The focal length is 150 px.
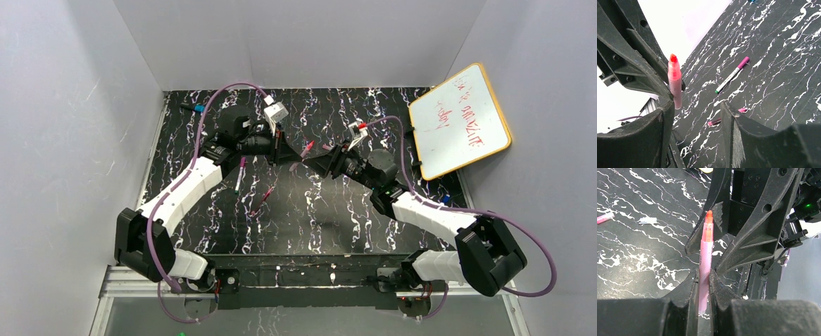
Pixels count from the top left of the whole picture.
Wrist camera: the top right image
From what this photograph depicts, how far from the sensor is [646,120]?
0.092 metres

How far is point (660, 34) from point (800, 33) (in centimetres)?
54.1

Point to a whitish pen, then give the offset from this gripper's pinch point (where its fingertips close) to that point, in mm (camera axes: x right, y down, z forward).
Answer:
(731, 75), offset (78, -45, 310)

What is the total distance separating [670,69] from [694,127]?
376 millimetres

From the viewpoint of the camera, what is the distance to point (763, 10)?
0.524 meters

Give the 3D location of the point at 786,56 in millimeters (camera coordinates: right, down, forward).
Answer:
(188, -67, 375)

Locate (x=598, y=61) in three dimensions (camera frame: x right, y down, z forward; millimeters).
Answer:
(-123, -25, 164)

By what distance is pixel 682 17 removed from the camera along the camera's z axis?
2.255 feet

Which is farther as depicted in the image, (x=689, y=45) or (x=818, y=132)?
(x=689, y=45)

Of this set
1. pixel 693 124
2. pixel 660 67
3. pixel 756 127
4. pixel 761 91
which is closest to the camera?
pixel 756 127

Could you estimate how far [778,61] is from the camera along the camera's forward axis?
38.1 centimetres

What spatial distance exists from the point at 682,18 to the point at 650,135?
0.698 m

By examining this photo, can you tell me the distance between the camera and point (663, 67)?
0.495 feet

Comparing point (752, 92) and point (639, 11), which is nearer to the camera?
point (639, 11)

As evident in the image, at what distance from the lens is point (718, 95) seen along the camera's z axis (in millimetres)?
462

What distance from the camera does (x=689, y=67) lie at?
669mm

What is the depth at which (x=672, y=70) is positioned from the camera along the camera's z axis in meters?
0.111

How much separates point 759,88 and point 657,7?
0.537m
